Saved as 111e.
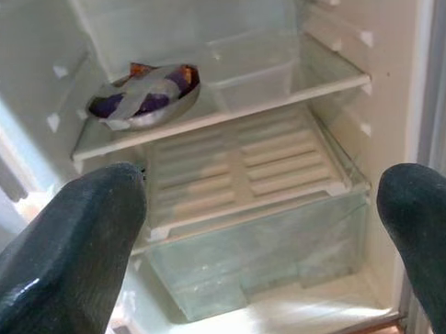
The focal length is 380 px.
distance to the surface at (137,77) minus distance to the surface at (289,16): -10.8cm.
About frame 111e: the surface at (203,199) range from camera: 59.3cm.
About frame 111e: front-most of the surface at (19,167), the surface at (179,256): The surface at (19,167).
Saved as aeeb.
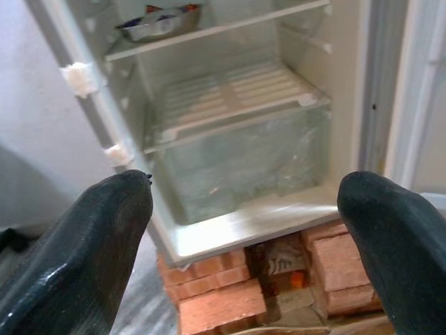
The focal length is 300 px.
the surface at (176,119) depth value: 60.7cm.
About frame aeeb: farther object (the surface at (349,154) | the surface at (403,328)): The surface at (349,154).
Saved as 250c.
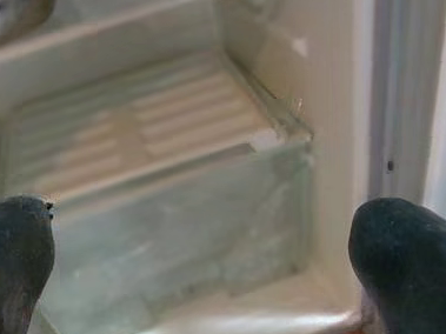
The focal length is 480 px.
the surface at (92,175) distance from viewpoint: 49.9cm.
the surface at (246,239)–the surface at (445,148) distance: 30.5cm.
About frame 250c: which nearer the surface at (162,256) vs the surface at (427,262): The surface at (427,262).
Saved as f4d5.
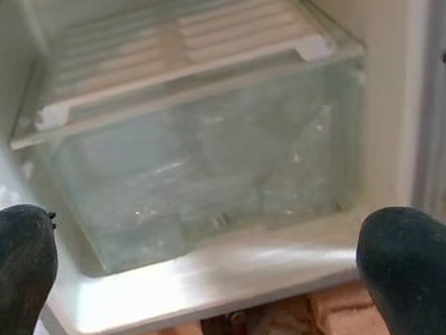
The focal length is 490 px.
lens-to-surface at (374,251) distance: 9.4cm.
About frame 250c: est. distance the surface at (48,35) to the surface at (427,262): 38.4cm.
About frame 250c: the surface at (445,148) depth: 34.0cm.
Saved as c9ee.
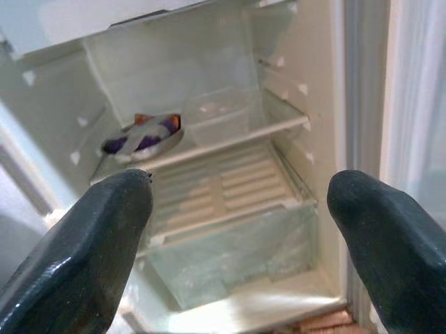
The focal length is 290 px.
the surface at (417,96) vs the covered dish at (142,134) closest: The surface at (417,96).
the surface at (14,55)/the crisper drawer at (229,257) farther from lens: The crisper drawer at (229,257).
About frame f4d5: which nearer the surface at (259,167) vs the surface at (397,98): The surface at (397,98).
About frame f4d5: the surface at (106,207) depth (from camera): 57.6cm.
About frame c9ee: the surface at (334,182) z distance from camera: 9.9cm.
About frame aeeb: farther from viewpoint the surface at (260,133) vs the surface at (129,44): The surface at (260,133).
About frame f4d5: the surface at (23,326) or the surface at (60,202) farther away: The surface at (60,202).
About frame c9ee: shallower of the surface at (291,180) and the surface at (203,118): The surface at (203,118).
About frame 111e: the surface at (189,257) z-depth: 60.4cm.
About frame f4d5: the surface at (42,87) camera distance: 55.3cm.
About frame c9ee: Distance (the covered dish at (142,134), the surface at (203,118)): 12.9cm.
